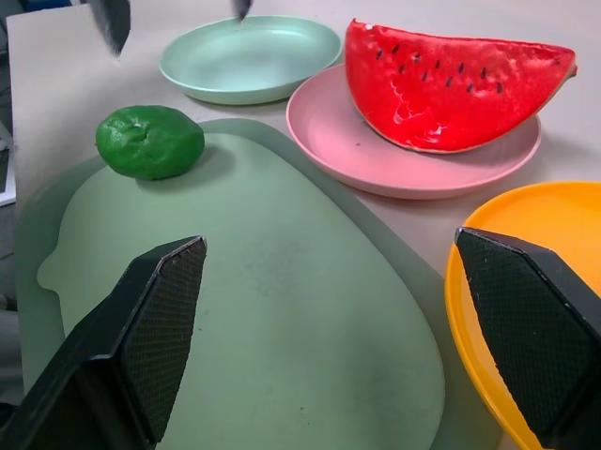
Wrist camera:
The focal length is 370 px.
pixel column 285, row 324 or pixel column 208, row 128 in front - Pixel column 285, row 324.
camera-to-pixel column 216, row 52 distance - 17.2 inches.
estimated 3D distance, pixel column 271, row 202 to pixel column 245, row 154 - 2.3 inches.
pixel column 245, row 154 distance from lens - 11.5 inches.
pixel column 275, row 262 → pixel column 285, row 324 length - 1.6 inches.
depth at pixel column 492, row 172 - 9.9 inches.
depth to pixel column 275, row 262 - 8.7 inches.
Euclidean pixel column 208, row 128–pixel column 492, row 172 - 8.9 inches.
